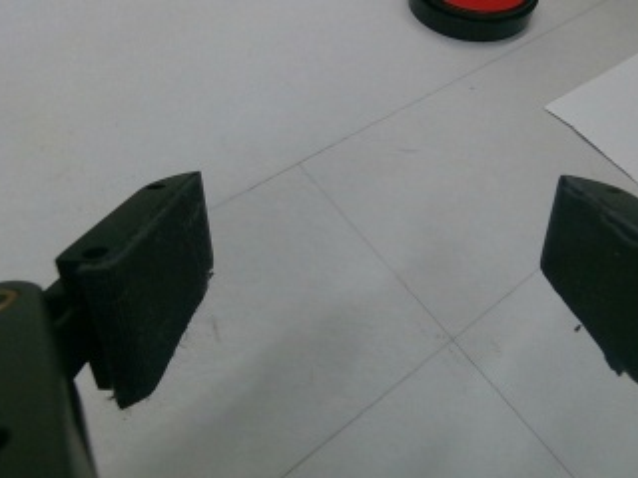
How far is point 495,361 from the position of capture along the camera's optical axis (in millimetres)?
136

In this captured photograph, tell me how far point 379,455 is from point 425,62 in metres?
0.178

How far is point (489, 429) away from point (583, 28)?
221 mm

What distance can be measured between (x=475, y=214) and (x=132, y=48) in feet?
0.596

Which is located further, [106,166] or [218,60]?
[218,60]

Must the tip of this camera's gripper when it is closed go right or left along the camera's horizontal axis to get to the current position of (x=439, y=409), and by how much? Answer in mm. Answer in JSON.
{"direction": "right", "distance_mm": 24}

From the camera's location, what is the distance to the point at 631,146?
0.182 m

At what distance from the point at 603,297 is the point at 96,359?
0.084 metres

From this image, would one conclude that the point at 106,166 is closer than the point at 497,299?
No

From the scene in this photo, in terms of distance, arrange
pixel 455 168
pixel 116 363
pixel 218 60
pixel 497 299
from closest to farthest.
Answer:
pixel 116 363 → pixel 497 299 → pixel 455 168 → pixel 218 60

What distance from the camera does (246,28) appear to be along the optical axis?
22.6 cm

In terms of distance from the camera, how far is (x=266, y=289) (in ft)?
0.493

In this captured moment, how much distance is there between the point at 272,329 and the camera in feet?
0.469

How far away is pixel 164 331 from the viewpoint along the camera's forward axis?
8.1cm

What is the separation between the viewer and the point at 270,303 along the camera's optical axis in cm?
14.8

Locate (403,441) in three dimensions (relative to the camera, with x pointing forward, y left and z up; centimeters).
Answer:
(12.4, -2.5, -5.9)

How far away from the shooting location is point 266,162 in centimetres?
18.0

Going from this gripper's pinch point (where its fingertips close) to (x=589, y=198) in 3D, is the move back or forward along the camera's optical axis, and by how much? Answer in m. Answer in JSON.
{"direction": "back", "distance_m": 0.037}

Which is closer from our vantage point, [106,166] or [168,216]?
[168,216]

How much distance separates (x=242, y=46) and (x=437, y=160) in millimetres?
115

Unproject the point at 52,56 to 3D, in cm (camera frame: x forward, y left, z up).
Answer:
(21.5, 12.7, 8.7)

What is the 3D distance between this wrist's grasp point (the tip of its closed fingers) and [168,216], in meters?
0.047

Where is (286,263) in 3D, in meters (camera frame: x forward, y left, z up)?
(0.155, 0.011, -0.009)

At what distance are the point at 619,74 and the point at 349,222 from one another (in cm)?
16.5

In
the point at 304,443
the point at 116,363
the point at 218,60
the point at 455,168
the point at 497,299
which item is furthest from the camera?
the point at 218,60

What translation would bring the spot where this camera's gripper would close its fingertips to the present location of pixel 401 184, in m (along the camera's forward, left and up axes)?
(0.066, -0.021, 0.018)

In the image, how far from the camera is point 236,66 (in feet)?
0.692
